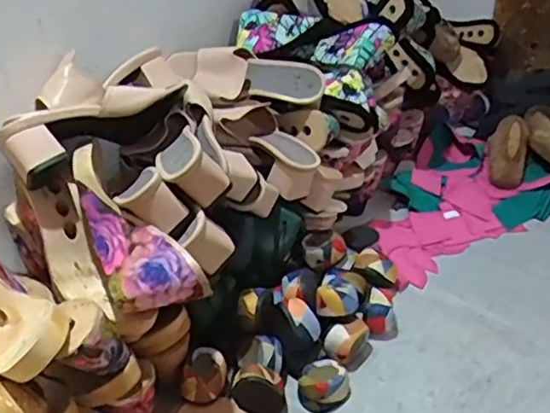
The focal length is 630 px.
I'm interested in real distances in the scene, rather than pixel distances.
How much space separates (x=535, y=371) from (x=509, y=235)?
0.267m

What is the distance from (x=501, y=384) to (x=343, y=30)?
0.542 meters

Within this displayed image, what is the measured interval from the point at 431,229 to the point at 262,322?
35.8 cm

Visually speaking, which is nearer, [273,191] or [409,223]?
[273,191]

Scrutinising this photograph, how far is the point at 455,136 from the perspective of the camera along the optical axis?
1.161 metres

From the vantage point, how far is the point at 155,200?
66.1 cm

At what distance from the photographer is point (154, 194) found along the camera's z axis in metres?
0.659

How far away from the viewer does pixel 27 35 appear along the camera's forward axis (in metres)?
0.708

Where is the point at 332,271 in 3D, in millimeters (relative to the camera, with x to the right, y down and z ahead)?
(80, 91, 879)

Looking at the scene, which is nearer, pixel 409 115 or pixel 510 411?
pixel 510 411

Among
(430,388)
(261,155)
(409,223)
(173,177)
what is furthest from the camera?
(409,223)

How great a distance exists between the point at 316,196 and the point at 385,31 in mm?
266

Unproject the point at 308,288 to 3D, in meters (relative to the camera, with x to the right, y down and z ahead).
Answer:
(0.044, 0.108, 0.828)

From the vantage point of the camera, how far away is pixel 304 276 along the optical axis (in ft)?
2.742

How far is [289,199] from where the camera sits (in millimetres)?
850

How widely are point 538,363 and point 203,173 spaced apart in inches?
18.54

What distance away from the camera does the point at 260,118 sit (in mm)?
899

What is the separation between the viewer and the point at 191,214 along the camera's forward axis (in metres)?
0.684

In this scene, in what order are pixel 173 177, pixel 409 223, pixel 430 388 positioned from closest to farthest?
pixel 173 177, pixel 430 388, pixel 409 223

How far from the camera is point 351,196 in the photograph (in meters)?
0.980

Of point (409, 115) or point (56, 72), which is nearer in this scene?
point (56, 72)

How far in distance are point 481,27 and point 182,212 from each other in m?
0.780

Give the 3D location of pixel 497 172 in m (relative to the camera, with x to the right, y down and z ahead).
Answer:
(0.377, -0.057, 1.071)
